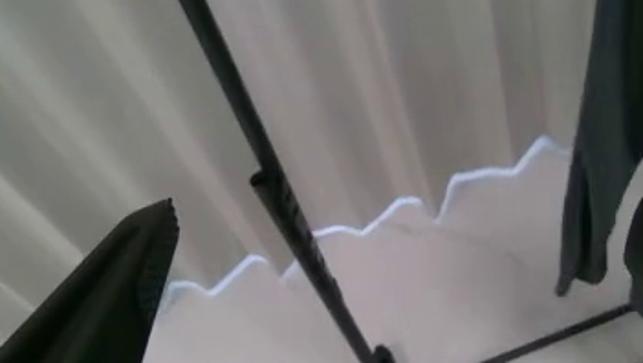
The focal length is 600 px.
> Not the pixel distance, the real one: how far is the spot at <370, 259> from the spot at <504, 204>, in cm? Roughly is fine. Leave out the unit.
36
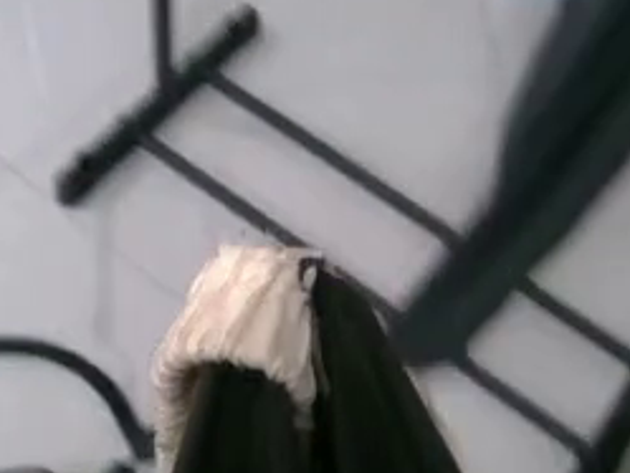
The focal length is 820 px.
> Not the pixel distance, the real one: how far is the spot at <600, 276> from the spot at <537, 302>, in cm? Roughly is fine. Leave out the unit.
10
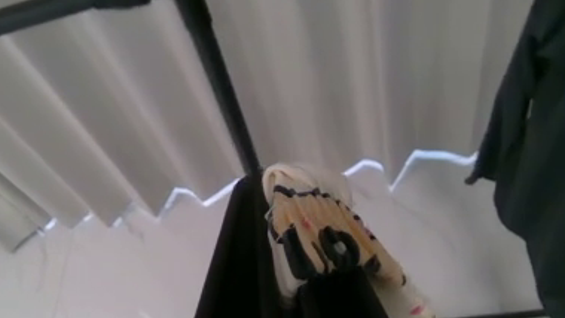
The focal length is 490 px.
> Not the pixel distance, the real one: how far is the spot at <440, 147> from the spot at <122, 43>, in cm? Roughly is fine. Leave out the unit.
96
